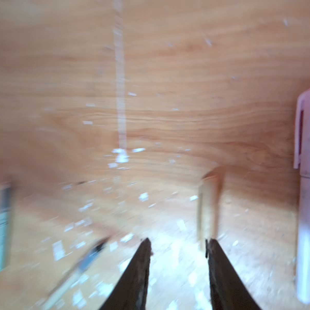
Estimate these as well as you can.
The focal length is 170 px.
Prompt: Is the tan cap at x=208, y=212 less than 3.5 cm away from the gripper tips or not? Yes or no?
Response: no

